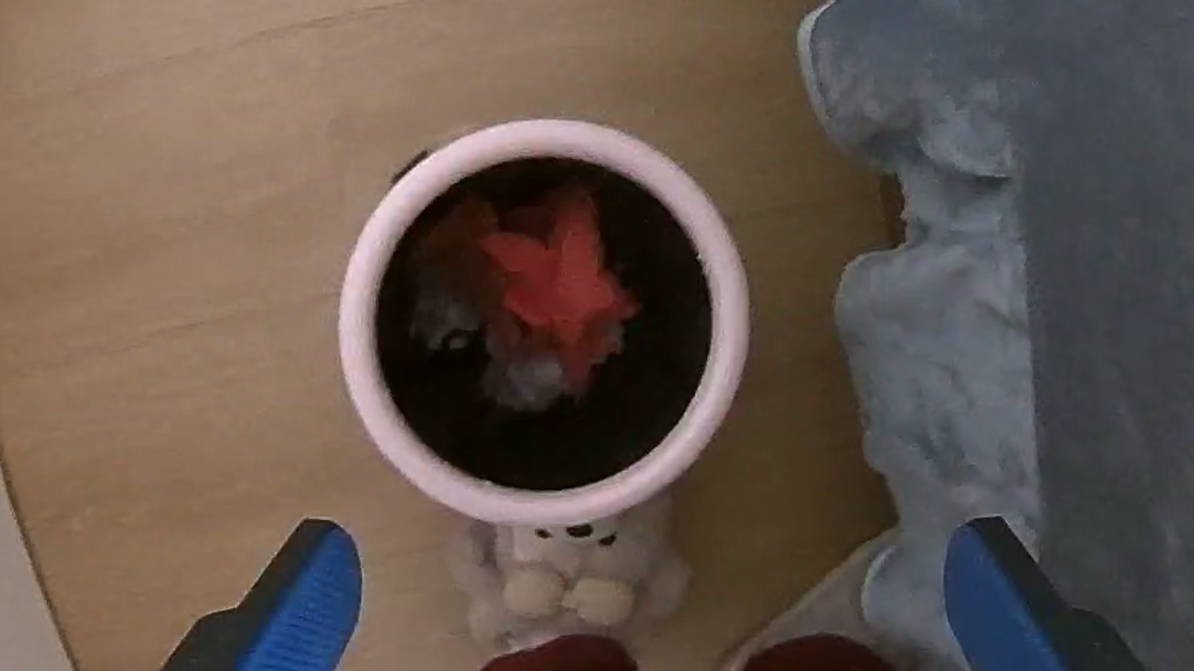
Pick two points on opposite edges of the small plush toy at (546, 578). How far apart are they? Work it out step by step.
Real span ≈ 15.5 cm
Edge pixels: (463, 589), (683, 561)
Span in the image = √((683 − 463)² + (589 − 561)²) = 222 px
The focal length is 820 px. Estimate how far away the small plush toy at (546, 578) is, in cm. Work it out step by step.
Depth = focal length × real span / span in the image = 820 × 15.5 / 222 = 57.3 cm
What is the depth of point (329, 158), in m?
0.529
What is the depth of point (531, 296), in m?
0.474
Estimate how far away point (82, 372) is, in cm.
50.0
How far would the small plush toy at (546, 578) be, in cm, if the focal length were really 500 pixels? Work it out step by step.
Depth = focal length × real span / span in the image = 500 × 15.5 / 222 = 34.9 cm
